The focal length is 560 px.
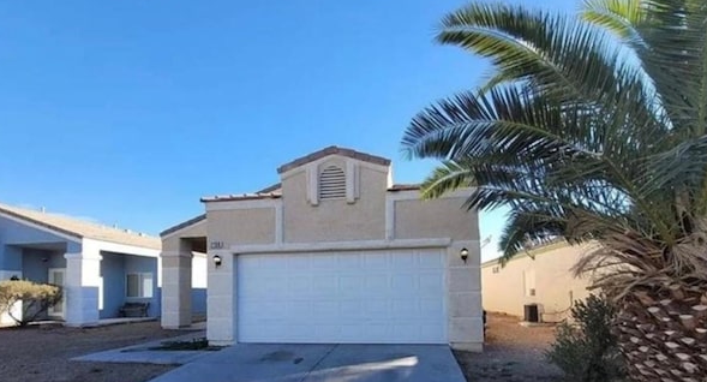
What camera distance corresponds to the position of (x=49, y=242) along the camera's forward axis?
22.4 meters

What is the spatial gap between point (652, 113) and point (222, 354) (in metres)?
8.58

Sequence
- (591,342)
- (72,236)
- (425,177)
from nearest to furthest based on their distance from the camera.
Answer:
(591,342)
(425,177)
(72,236)

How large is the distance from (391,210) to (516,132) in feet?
18.9

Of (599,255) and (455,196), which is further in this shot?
(455,196)

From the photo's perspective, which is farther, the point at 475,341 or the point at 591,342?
the point at 475,341

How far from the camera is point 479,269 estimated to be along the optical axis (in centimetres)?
1206

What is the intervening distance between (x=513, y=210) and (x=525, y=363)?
3.53m

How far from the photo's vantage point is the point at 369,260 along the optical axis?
1254cm

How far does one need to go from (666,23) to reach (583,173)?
181cm

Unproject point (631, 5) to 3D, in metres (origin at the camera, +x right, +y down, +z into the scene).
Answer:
(3.44, -2.29, 6.98)

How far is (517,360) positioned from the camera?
1087cm

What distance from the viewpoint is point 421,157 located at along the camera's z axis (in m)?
8.50

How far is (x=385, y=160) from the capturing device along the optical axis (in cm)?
1257

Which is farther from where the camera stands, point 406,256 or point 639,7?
point 406,256

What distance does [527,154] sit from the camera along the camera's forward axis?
287 inches

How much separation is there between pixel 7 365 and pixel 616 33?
12.0 m

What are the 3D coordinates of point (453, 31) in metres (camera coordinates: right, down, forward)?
(1.22, -1.95, 6.94)

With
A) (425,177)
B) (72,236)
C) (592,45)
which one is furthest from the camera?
(72,236)

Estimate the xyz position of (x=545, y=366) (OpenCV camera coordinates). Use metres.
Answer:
(3.44, 3.15, 10.06)

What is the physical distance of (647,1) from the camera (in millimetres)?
5403

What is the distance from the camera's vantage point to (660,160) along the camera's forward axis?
5.14m

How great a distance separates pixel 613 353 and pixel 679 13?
5.05 meters
